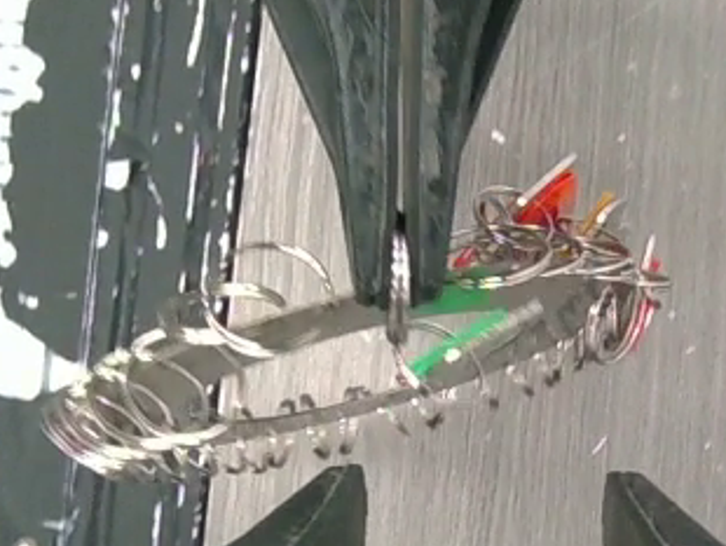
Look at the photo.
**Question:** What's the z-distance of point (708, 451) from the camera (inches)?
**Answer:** 15.9 inches

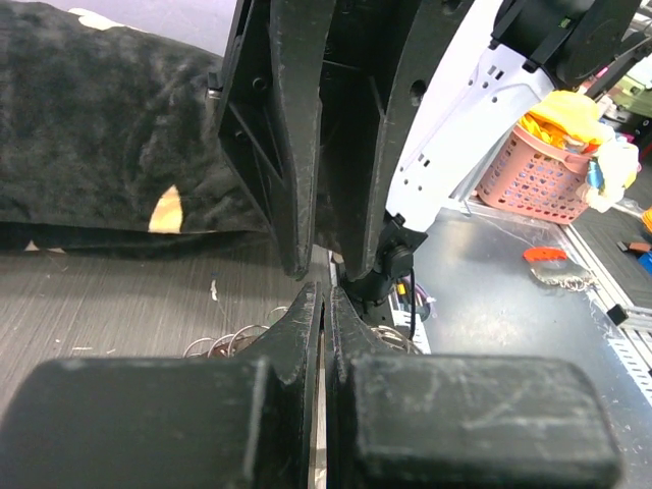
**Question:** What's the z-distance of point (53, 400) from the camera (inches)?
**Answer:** 1.3 inches

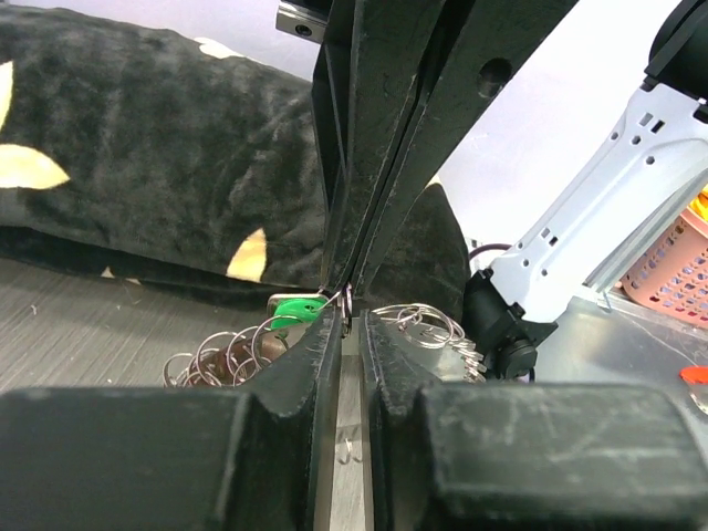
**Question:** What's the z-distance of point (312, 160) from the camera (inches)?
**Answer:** 15.7 inches

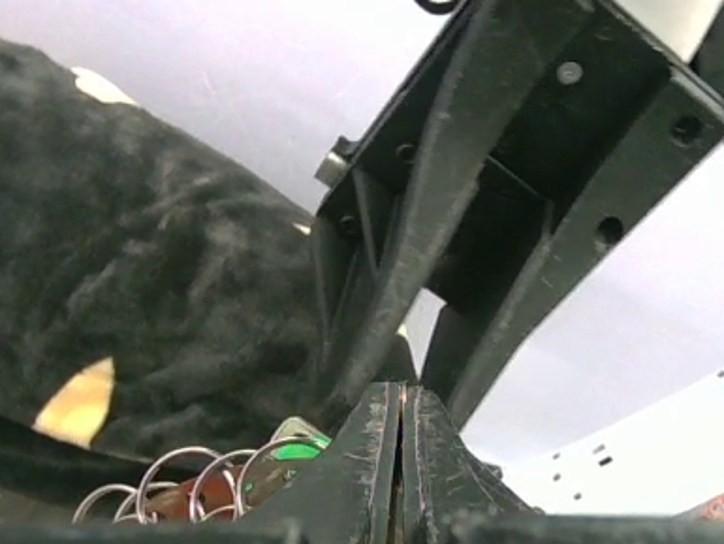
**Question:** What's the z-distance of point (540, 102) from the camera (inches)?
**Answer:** 7.9 inches

